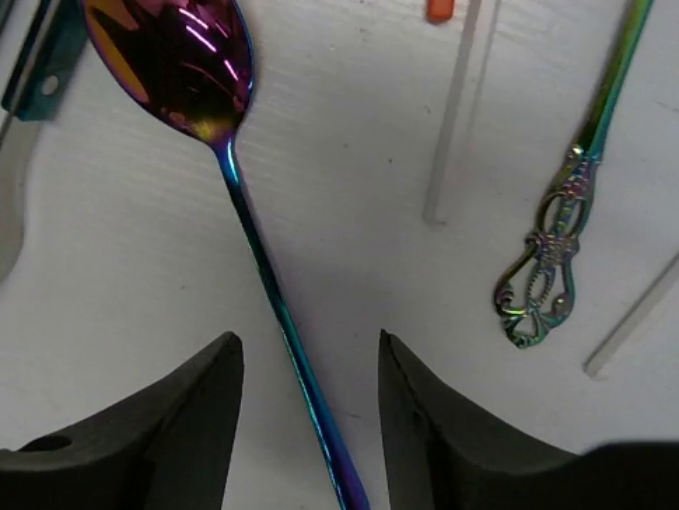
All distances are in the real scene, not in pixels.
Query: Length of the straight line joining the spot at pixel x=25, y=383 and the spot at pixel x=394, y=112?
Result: 16.6 cm.
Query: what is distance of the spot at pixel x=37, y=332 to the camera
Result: 19.3 cm.
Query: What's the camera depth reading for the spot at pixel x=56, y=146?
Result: 16.8 cm.
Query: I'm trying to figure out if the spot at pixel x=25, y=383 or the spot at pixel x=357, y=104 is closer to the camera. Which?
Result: The spot at pixel x=357, y=104.
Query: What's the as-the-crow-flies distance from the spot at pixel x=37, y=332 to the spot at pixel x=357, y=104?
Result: 13.8 cm.
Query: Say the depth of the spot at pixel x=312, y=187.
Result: 16.8 cm.
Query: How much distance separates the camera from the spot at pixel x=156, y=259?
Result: 18.0 cm.
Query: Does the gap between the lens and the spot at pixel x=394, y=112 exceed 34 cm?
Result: No.
